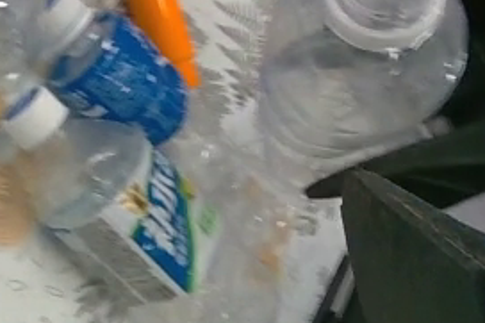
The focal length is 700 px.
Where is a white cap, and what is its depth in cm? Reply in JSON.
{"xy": [32, 120], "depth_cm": 35.3}
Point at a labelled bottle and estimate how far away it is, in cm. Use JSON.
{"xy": [147, 225], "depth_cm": 36.1}
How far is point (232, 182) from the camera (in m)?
0.51
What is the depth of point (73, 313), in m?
0.39
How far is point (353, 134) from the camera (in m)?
0.23
